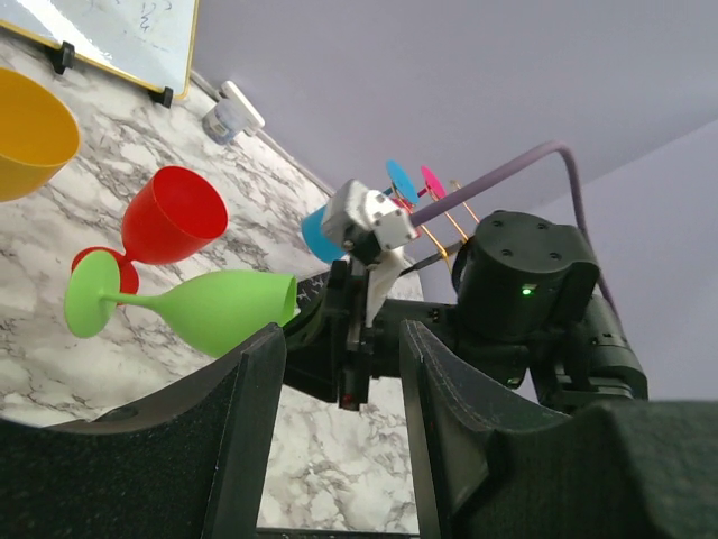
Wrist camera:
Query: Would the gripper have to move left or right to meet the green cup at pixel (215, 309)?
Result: left
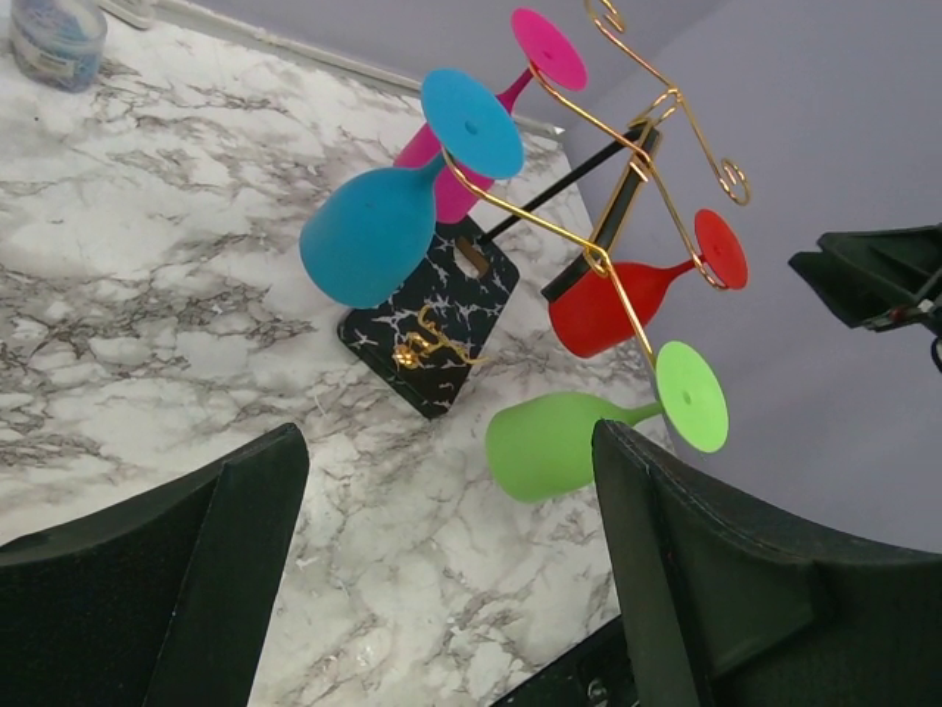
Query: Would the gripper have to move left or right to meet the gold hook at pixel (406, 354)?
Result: left
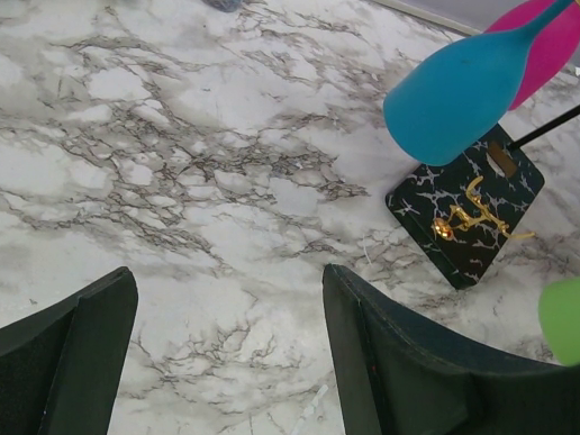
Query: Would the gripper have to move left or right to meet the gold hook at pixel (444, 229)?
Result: right
